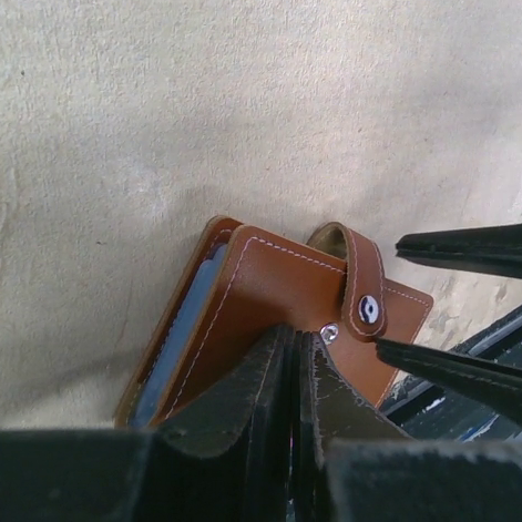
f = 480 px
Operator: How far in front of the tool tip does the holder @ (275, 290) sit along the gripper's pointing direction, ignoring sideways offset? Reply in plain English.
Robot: The approach depth from the fingertips to the holder @ (275, 290) is about 0.8 cm.
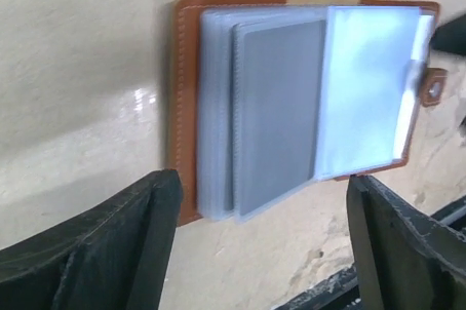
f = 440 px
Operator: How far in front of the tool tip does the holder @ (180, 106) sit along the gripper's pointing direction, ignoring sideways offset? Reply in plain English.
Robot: The approach depth from the fingertips to the holder @ (180, 106) is about 4.3 cm.
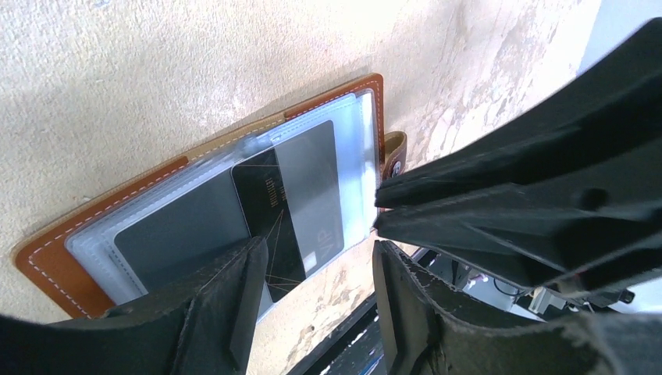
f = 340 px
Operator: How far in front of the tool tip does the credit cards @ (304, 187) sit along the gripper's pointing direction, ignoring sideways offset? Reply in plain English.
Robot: The approach depth from the fingertips to the credit cards @ (304, 187) is about 3.1 cm.
